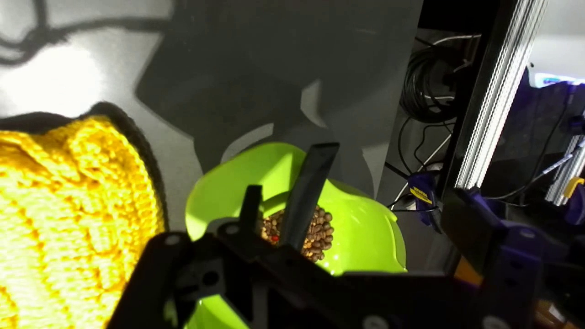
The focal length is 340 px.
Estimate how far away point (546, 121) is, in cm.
56.2
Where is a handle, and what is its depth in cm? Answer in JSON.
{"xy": [311, 187], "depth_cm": 18.7}
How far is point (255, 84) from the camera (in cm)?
26.4
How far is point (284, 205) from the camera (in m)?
0.204
